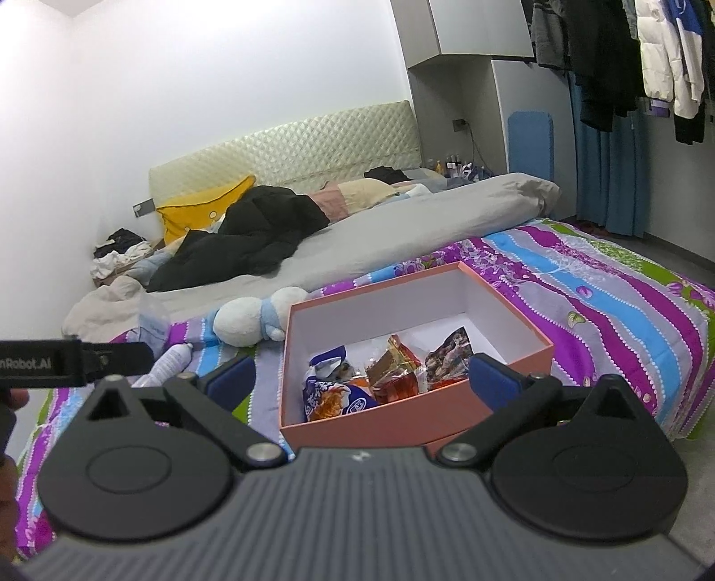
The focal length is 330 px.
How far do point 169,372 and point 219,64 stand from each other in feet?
6.549

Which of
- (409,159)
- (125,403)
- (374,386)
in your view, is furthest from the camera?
(409,159)

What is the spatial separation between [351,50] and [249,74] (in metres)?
0.699

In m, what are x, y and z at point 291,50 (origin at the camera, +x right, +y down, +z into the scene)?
(-0.442, -1.561, 1.735)

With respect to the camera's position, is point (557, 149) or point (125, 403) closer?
point (125, 403)

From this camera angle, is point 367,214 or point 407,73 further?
point 407,73

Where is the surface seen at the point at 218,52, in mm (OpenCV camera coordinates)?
(-924, -1540, 1631)

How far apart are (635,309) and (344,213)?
1.130 metres

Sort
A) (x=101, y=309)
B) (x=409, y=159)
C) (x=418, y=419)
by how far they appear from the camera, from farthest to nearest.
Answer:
1. (x=409, y=159)
2. (x=101, y=309)
3. (x=418, y=419)

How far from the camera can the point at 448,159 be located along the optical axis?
219.4cm

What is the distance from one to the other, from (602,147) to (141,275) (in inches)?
110.00

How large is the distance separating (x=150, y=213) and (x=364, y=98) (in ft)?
5.456

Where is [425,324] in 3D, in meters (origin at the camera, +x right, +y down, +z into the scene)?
(0.137, 0.068, 0.662)

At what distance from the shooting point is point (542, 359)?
350 millimetres

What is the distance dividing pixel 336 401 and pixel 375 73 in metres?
2.196

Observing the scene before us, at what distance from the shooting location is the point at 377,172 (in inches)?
68.67

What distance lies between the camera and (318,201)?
134.2 centimetres

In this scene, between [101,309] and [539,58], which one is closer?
[101,309]

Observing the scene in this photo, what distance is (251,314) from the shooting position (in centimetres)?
67.9

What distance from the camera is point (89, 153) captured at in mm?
1634

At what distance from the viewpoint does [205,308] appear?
0.832 m

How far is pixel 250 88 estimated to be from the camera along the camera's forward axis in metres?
1.785

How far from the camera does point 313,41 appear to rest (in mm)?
1736
